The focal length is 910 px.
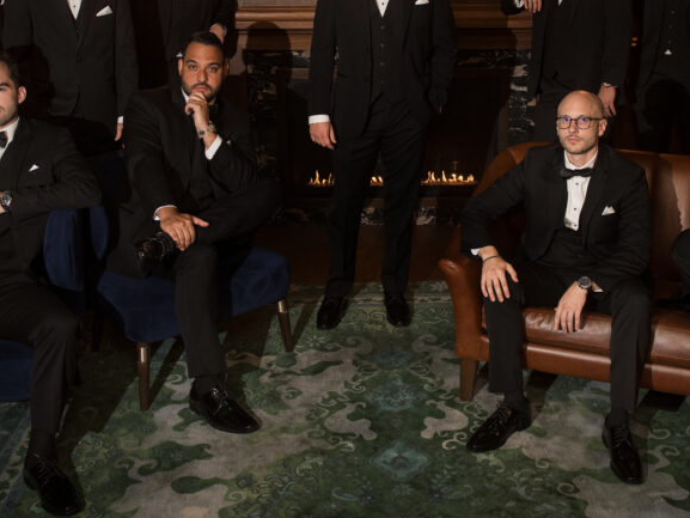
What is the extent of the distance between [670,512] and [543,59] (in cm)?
243

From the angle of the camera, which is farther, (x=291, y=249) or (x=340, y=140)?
(x=291, y=249)

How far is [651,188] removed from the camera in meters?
3.63

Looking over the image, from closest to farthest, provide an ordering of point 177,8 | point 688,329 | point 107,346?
1. point 688,329
2. point 107,346
3. point 177,8

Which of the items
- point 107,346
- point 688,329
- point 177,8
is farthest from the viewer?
point 177,8

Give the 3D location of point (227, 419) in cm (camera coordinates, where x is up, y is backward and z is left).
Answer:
(-58, -338, 42)

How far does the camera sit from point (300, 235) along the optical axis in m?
5.58

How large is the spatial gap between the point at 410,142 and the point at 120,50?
4.80ft

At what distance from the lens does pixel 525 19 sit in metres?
5.27

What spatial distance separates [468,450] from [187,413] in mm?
1075

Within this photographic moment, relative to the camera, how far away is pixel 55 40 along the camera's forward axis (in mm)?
4276

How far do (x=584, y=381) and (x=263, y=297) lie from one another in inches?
52.9

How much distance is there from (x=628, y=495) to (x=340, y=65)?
2.22 meters

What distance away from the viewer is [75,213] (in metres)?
3.36

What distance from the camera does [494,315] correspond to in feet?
10.7

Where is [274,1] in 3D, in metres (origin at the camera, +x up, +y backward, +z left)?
(1.54, -5.40, 0.42)

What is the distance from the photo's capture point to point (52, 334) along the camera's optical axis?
10.0ft

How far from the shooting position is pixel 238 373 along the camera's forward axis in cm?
380

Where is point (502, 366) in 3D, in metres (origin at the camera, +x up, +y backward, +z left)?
(-0.38, -3.26, -0.57)

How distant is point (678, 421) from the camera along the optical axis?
3366mm

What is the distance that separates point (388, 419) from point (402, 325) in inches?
32.2

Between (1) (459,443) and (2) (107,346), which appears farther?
(2) (107,346)

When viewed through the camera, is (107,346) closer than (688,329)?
No
